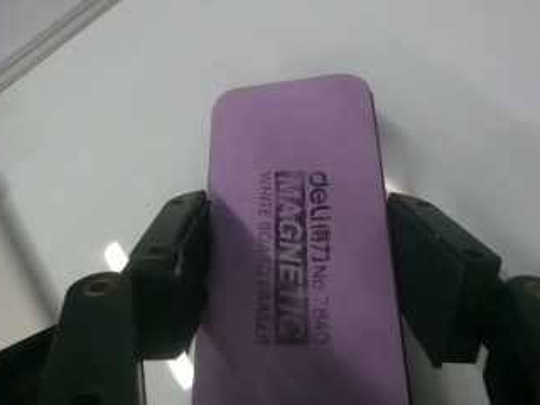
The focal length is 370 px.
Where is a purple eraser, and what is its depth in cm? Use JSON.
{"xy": [297, 345], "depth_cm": 7.8}
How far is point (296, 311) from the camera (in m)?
0.080
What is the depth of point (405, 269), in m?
0.081
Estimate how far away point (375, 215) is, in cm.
8.4
